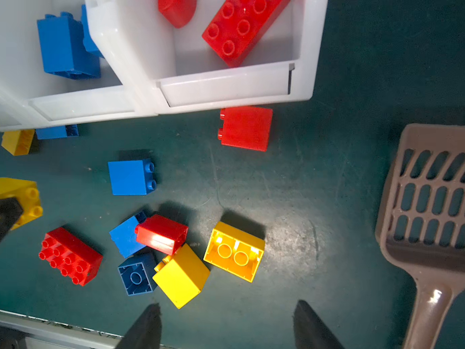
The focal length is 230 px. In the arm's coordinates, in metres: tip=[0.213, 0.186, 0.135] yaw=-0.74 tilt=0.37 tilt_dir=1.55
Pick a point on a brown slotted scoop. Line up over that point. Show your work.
Brown slotted scoop: at (450, 209)
Spot straight below the gripper: (252, 217)
Offset right in the picture ≈ 0.152 m
Offset up in the picture ≈ 0.017 m
Picture right, in the arm's axes = (cos(yaw), sin(yaw)) = (cos(-0.74), sin(-0.74)) = (0.738, -0.674)
Picture up, in the arm's axes = (-sin(yaw), cos(yaw)) = (0.674, 0.738)
Move = offset right × picture right + offset up × picture up = 0.152 × (0.738, -0.674) + 0.017 × (0.674, 0.738) = (0.124, -0.090) m
New position = tip + move = (0.213, 0.186) + (0.124, -0.090) = (0.337, 0.096) m
Length of the move = √(0.124² + (-0.090)²) = 0.153 m
Lined up already (within 0.02 m)? 0.153 ≥ 0.02, so no
